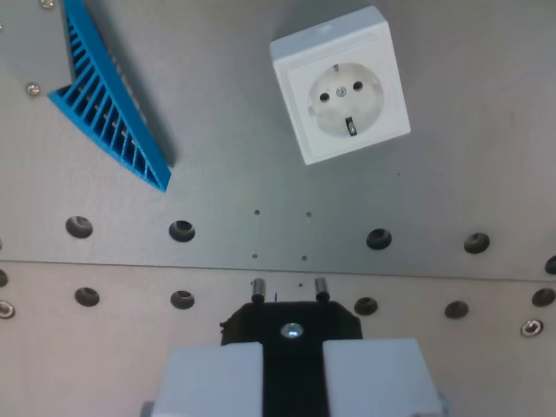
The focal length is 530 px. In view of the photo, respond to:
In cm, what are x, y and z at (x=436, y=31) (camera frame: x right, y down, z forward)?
(9.2, -11.0, 31.1)

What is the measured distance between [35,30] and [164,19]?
0.231ft

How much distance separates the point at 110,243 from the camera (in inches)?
14.70

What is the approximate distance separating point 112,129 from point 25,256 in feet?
0.427

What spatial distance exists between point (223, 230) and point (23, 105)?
147 mm

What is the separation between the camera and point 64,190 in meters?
0.353

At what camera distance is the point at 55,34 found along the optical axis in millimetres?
269

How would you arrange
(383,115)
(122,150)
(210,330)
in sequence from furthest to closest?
(210,330) > (122,150) > (383,115)

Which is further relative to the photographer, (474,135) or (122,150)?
(474,135)

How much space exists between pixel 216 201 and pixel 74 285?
0.127 metres

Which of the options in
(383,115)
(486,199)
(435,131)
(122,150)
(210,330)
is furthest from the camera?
(210,330)

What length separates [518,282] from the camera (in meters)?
0.399

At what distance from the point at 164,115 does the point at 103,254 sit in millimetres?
115

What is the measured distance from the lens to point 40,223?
0.365m

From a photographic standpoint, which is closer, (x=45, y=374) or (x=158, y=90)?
(x=158, y=90)

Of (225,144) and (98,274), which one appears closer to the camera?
(225,144)

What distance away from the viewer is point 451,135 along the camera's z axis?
341 millimetres

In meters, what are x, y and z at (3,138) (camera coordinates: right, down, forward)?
(-0.173, -0.051, 0.335)

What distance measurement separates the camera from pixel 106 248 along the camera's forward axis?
375 millimetres

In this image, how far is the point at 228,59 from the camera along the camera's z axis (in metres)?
0.315

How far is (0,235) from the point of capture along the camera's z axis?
1.209ft

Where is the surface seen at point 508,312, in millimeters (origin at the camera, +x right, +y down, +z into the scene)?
(178, 72, 413)

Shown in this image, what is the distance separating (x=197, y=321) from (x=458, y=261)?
201 millimetres
